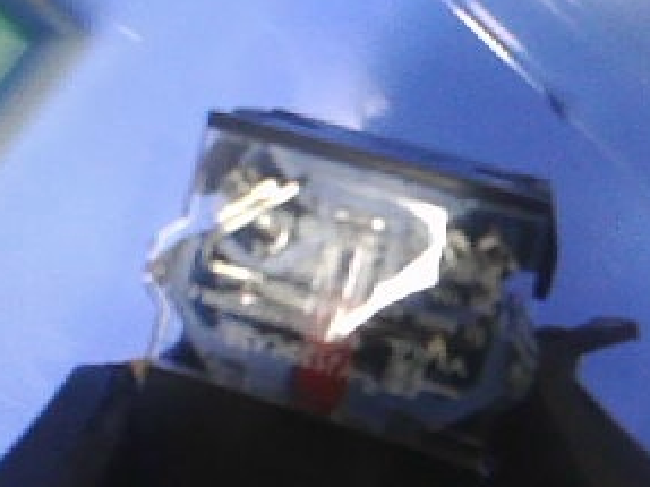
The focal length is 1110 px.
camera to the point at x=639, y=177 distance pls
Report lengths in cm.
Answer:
19.4 centimeters
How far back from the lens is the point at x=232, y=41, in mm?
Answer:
202 millimeters
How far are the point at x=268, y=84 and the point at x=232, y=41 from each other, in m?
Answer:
0.010 meters
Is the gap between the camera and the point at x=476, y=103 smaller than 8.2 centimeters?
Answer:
no
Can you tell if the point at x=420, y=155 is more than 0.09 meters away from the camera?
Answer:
yes
